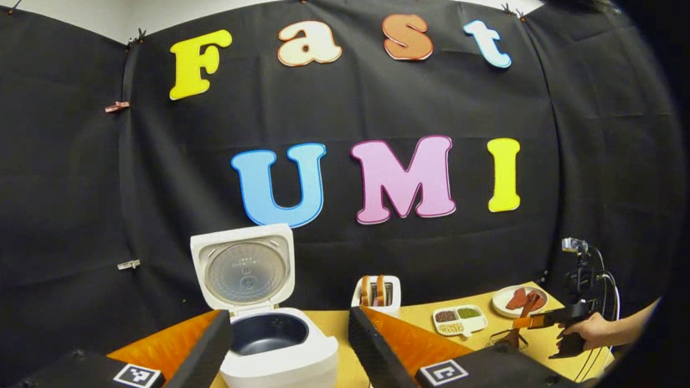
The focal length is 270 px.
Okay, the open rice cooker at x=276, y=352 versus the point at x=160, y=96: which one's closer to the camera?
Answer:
the open rice cooker at x=276, y=352
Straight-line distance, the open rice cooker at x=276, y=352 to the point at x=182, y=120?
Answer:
92.9 centimetres
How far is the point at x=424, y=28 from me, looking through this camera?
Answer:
85.0 centimetres
